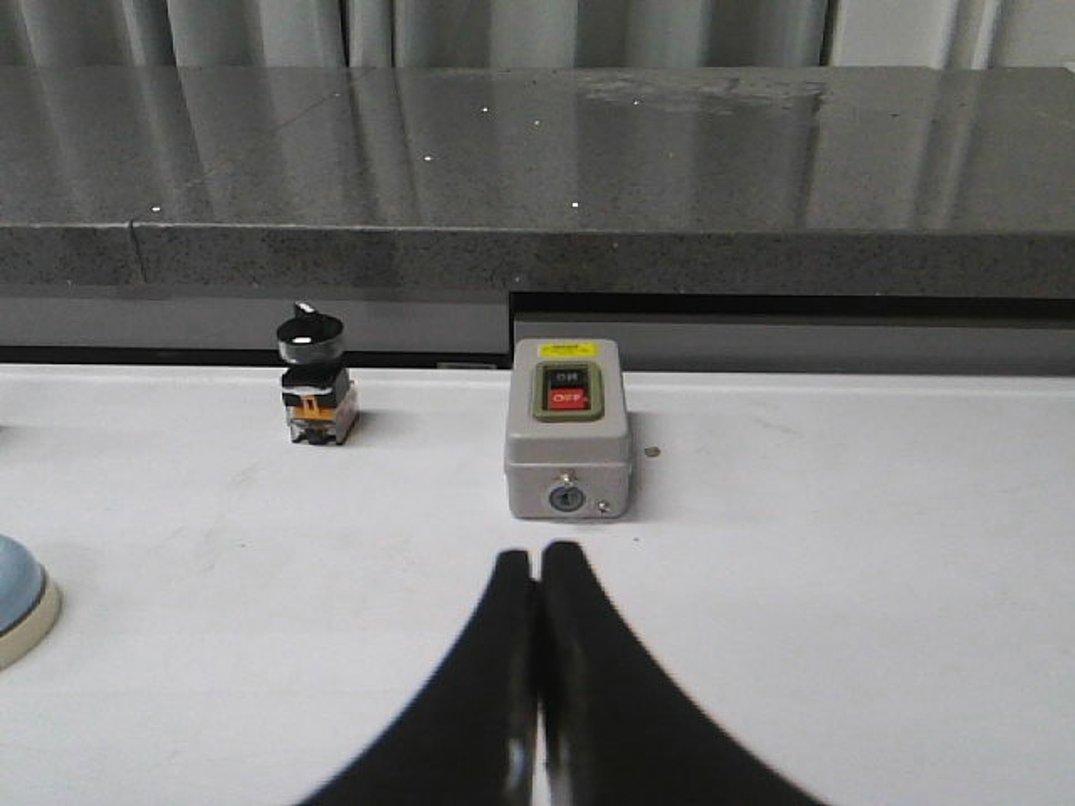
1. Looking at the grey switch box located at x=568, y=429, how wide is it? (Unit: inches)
2.2
